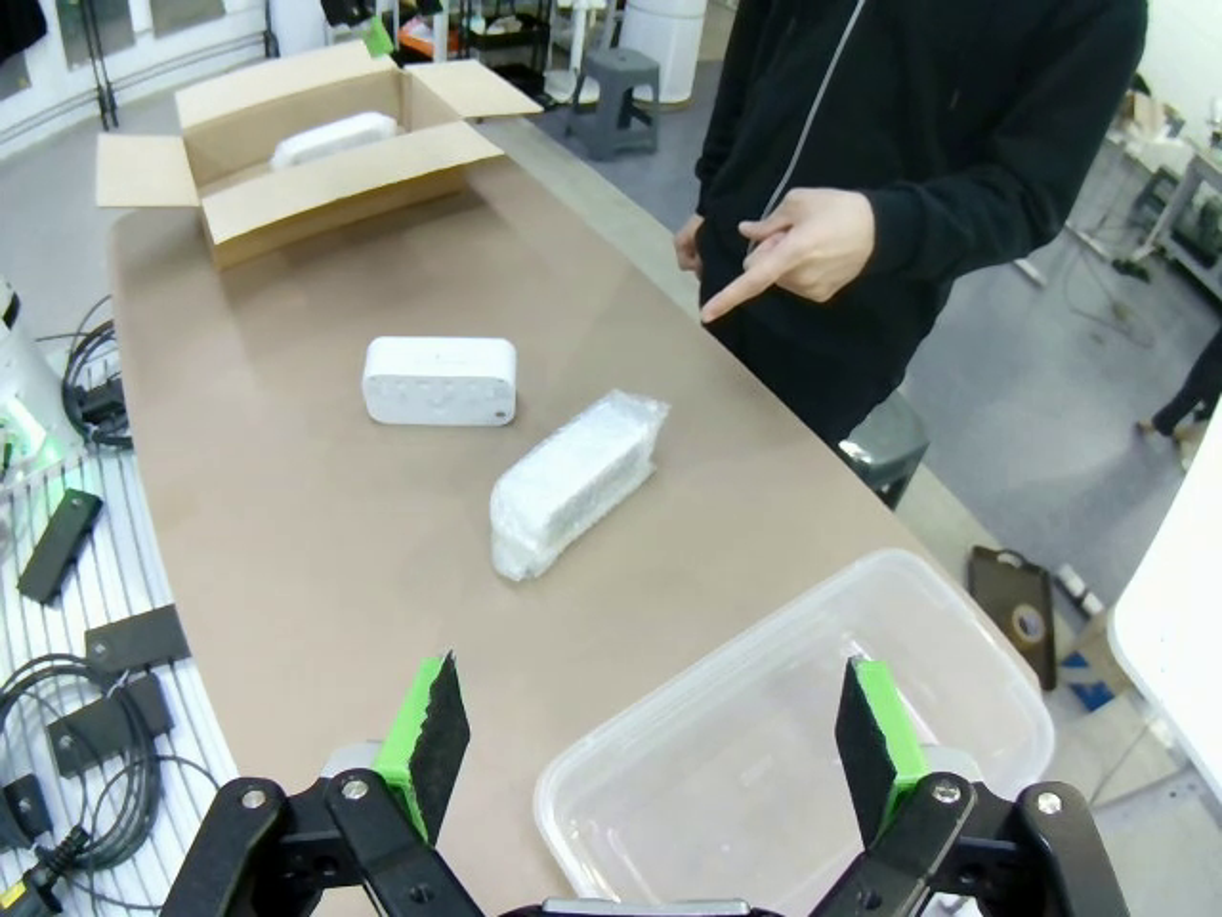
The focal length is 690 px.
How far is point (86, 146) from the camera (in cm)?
254.5
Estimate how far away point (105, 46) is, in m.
2.564
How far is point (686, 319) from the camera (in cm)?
76.1
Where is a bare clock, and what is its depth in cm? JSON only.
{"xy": [442, 383], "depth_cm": 58.1}
